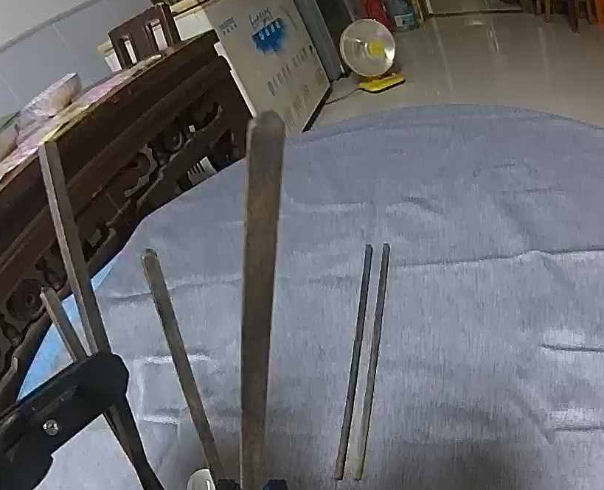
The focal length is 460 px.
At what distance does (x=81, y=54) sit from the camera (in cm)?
188.5

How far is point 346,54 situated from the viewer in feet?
9.039

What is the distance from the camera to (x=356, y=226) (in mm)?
521

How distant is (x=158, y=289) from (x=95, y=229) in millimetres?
663

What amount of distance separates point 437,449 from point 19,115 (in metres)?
1.032

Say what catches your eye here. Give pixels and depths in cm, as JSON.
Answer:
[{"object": "tabletop", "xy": [570, 371], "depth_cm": 29.8}]

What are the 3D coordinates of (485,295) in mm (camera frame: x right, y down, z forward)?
(165, 37, 385)

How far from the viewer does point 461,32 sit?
11.616 feet

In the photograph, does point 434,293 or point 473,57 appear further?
point 473,57

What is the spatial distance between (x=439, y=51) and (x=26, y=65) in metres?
2.807

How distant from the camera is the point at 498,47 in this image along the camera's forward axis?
3035 mm

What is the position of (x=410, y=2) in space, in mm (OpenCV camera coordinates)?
(1076, -2404, 3863)

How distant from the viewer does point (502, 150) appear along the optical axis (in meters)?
0.572

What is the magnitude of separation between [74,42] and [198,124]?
4.430 ft

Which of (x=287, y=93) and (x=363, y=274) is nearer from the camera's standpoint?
(x=363, y=274)

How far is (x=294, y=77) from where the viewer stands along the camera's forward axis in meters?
2.529

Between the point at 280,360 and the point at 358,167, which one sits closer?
the point at 280,360

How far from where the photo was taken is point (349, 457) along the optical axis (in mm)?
303
